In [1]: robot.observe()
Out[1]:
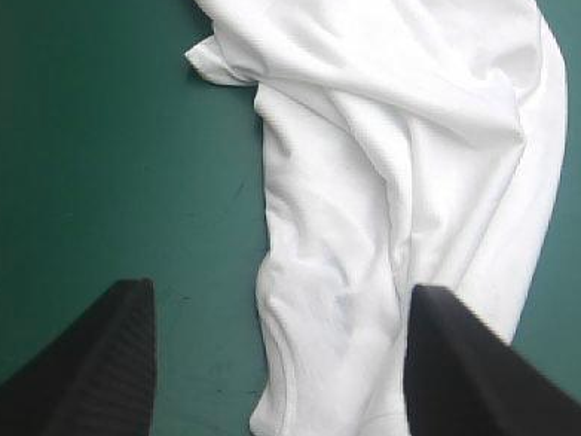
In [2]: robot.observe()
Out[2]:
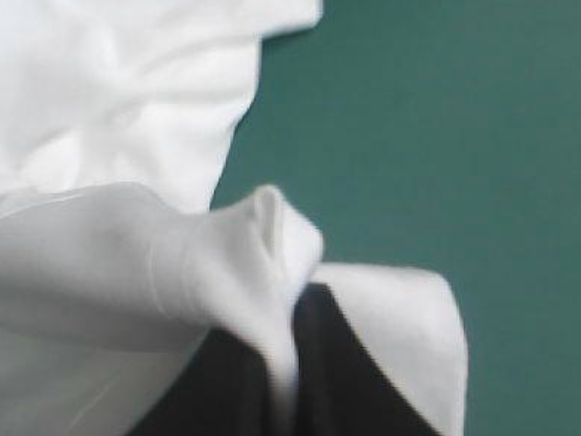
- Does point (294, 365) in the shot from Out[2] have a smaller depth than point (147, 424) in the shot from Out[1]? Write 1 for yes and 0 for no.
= 1
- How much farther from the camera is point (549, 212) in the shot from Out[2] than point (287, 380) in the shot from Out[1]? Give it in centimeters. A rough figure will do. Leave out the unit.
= 8
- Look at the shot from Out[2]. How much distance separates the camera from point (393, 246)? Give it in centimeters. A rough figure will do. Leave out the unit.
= 49
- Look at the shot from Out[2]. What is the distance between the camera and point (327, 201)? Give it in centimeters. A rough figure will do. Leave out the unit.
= 49
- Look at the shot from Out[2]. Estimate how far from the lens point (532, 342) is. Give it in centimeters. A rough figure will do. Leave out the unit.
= 48
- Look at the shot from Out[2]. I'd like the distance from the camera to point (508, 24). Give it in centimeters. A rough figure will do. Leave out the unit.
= 55
